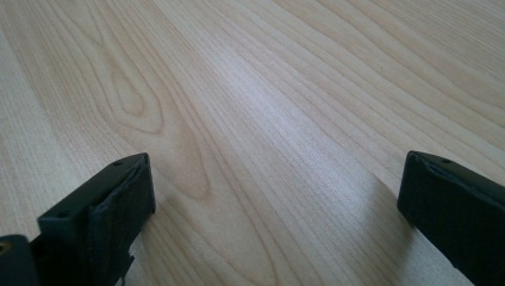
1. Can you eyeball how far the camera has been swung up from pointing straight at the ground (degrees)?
27°
